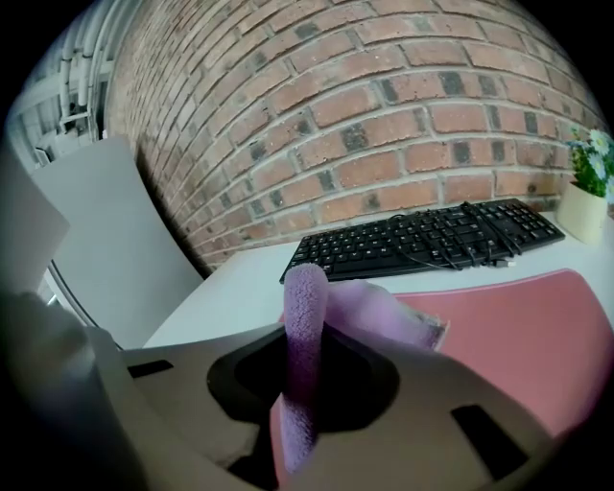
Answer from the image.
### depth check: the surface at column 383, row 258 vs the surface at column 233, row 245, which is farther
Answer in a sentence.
The surface at column 233, row 245 is farther.

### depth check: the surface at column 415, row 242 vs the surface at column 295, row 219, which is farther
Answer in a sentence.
The surface at column 295, row 219 is farther.

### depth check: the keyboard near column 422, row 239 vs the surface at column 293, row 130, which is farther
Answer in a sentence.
The surface at column 293, row 130 is farther.

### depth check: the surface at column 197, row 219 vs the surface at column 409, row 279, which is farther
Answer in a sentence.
The surface at column 197, row 219 is farther.

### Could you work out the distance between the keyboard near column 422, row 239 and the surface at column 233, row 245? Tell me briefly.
Around 52.0 cm.

